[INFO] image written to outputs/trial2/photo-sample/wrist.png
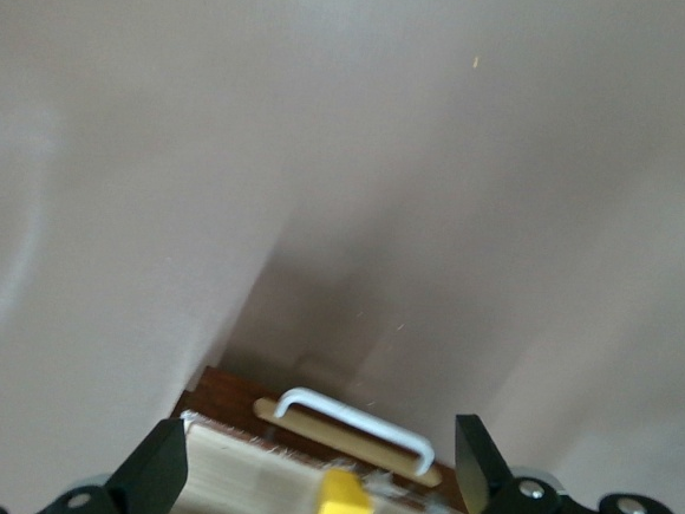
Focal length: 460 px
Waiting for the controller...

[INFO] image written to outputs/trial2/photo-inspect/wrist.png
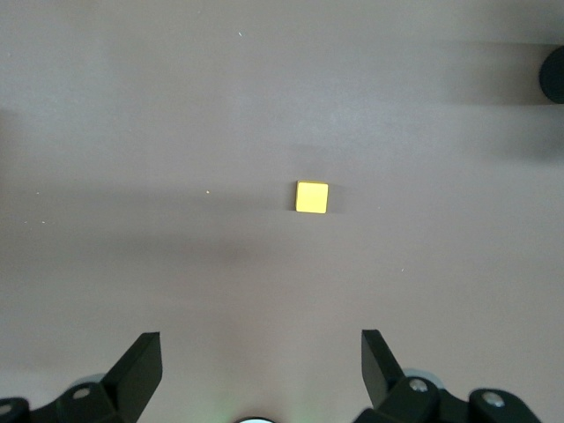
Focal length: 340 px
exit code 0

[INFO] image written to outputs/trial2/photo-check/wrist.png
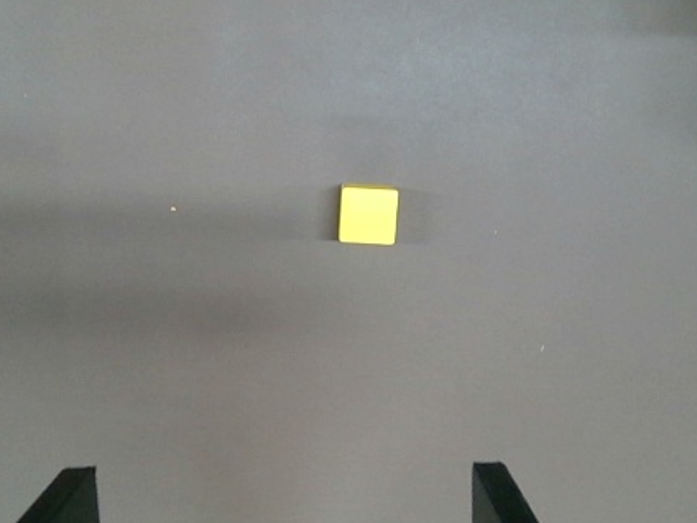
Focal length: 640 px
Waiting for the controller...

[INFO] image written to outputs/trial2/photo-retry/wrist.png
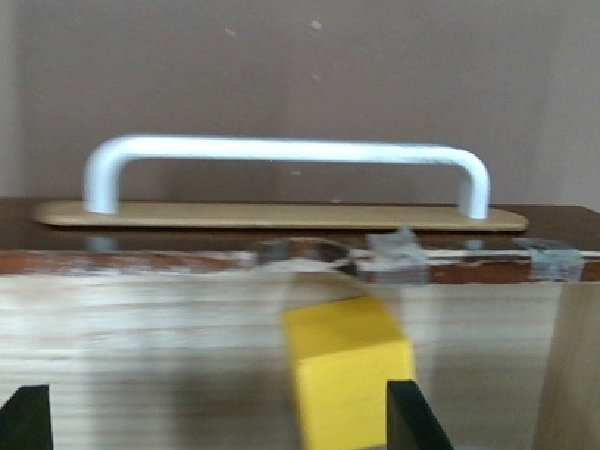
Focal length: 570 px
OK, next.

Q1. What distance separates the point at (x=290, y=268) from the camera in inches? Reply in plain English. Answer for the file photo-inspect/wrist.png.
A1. The point at (x=290, y=268) appears at a camera distance of 25.2 inches.

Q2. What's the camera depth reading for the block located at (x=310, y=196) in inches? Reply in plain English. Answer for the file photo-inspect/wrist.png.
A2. The distance from the camera to the block located at (x=310, y=196) comes out to 22.4 inches.

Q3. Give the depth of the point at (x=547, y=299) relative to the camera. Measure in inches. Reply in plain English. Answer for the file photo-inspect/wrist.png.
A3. The camera is separated from the point at (x=547, y=299) by 25.3 inches.

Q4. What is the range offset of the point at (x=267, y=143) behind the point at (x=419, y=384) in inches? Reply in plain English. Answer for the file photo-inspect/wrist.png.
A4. Relative to the camera, the point at (x=267, y=143) is deeper than the point at (x=419, y=384) by 19.4 inches.

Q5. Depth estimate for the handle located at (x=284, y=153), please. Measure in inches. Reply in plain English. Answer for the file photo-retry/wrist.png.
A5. Seen from the camera, the handle located at (x=284, y=153) lies at a depth of 9.0 inches.

